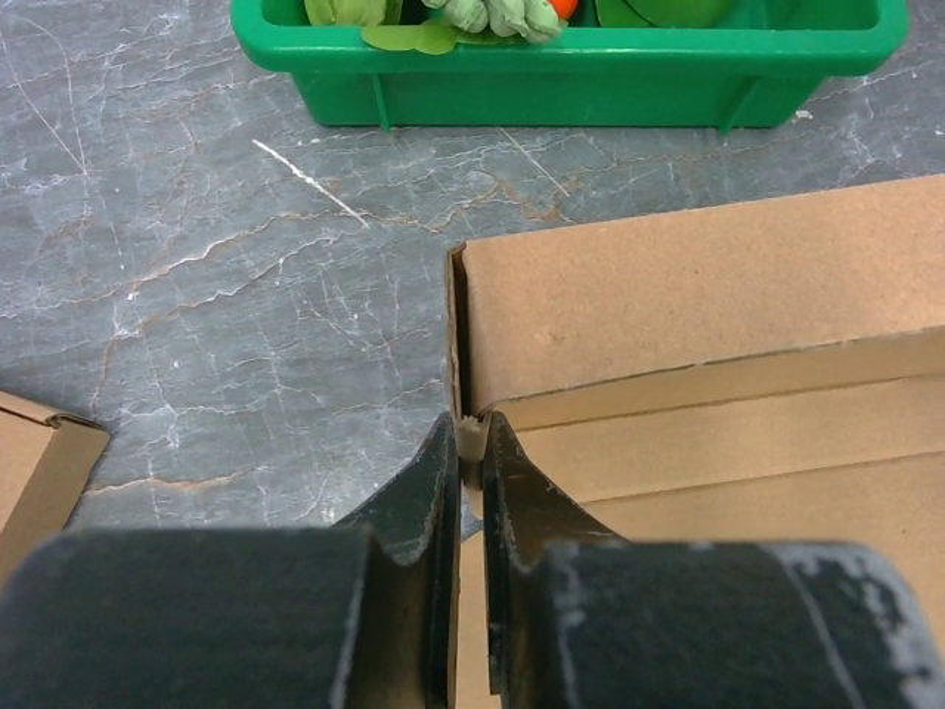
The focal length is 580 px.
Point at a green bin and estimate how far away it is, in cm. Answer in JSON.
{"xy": [591, 71], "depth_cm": 21.3}
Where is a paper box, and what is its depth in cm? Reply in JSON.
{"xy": [693, 305], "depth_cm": 9.0}
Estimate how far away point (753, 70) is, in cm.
21.2
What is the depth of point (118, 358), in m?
0.232
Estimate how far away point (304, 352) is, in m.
0.235
